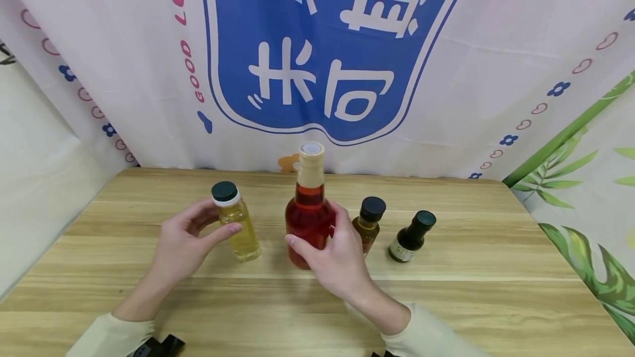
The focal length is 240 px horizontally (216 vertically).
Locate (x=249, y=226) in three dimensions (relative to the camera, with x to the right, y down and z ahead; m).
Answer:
(-0.117, 0.081, 0.369)

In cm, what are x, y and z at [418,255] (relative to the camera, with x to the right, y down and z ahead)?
(18.5, 16.9, 47.5)

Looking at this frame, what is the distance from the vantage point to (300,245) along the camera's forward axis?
33.0 centimetres

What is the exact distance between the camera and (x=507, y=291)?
0.431 meters

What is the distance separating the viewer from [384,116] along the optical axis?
506 mm

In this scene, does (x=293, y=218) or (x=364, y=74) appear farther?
(x=364, y=74)

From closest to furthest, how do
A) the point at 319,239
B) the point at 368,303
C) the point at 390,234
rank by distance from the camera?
the point at 368,303, the point at 319,239, the point at 390,234

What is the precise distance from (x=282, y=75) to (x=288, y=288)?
412 millimetres

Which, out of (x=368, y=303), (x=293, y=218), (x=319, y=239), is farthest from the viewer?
(x=319, y=239)

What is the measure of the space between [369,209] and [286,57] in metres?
0.314

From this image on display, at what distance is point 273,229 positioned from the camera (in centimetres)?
49.7

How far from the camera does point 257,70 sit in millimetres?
403

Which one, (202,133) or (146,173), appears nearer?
(202,133)

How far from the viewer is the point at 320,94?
470 mm

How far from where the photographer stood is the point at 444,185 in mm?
629

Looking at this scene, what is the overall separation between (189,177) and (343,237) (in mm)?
468

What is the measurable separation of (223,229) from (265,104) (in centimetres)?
27.2

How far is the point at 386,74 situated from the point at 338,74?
90mm

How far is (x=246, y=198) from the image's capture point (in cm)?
55.5

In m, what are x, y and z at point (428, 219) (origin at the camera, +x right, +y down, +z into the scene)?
(0.163, 0.071, 0.377)

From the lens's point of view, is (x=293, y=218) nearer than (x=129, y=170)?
Yes

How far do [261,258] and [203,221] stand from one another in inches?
5.53

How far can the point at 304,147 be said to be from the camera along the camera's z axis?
0.832 feet
